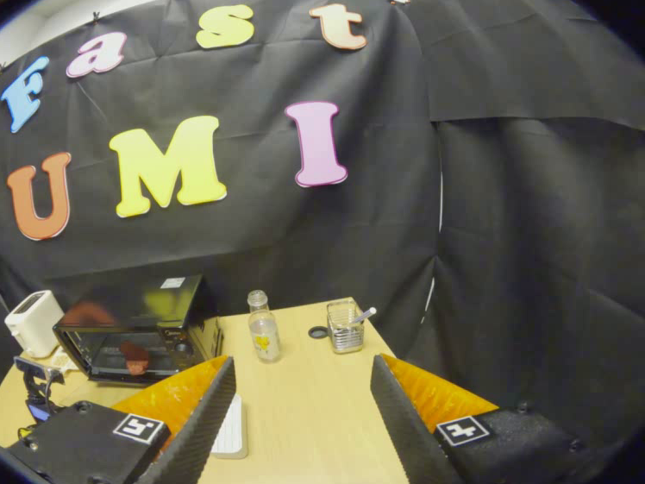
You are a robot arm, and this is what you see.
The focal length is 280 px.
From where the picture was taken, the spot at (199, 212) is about 73.1 cm away.
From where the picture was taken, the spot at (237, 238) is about 77.3 cm away.
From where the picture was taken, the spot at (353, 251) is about 87.1 cm away.
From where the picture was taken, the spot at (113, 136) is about 59.7 cm away.
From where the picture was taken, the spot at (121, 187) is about 63.9 cm away.
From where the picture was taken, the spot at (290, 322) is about 69.5 cm away.
